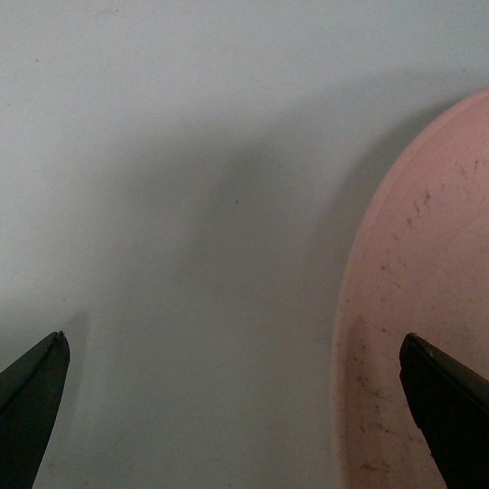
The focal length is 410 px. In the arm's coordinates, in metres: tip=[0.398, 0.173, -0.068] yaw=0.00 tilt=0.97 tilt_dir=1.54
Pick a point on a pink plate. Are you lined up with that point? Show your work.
Pink plate: at (430, 270)
Where the gripper would land, going straight down: (215, 350)
Offset right in the picture: about 0.066 m
Offset up in the picture: about 0.025 m
Picture right, in the arm's axes = (cos(yaw), sin(yaw)) = (cos(0.00), sin(0.00)) = (1.000, 0.000)
Picture up, in the arm's axes = (-sin(yaw), cos(yaw)) = (0.000, 1.000)
Move = offset right * picture right + offset up * picture up = 0.066 * (1.000, 0.000) + 0.025 * (0.000, 1.000) = (0.066, 0.025) m
New position = tip + move = (0.398, 0.173) + (0.066, 0.025) = (0.464, 0.198) m
Distance to move = sqrt(0.066^2 + 0.025^2) = 0.071 m
Lined up (within 0.02 m)? 0.071 >= 0.02, so no
